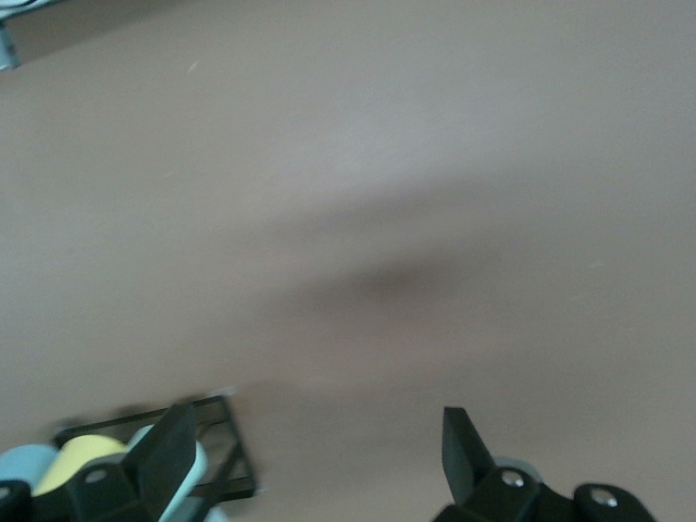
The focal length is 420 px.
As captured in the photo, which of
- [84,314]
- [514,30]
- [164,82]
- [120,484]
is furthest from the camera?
[84,314]

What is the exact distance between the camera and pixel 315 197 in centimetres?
43.2

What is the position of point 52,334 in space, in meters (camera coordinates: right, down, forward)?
(-0.351, 0.084, 0.490)

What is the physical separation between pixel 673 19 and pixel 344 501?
604 millimetres

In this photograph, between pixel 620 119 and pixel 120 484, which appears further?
pixel 620 119

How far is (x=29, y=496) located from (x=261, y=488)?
0.464 meters

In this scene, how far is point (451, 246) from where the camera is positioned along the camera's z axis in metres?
0.433

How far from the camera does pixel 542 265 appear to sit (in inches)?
16.90

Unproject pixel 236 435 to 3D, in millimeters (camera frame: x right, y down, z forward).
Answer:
(-135, 205, 497)

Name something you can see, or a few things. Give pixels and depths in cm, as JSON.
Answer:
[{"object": "rack", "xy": [224, 440], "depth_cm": 49.9}, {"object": "yellow cup", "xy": [77, 452], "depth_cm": 40.2}]

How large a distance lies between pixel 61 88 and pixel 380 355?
43.5 centimetres

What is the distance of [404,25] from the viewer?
39.2cm

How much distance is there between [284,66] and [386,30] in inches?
4.06

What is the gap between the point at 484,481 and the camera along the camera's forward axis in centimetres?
10.5

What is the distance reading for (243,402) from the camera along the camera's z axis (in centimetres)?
49.0

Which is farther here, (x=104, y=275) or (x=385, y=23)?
(x=104, y=275)

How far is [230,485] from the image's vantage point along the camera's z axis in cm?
50.7

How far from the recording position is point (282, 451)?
50.0cm
